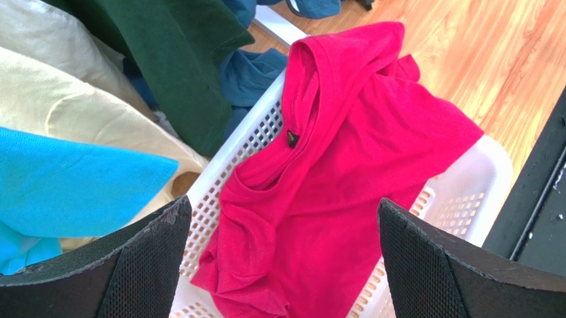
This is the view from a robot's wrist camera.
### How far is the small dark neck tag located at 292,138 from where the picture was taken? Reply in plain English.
Somewhere near 398 mm.

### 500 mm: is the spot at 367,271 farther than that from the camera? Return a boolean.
false

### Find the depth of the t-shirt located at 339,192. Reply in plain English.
It's 405 mm away.

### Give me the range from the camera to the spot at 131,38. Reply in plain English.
It's about 259 mm away.

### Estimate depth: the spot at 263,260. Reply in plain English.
377 mm or so.

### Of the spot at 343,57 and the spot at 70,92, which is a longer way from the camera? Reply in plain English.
The spot at 343,57.

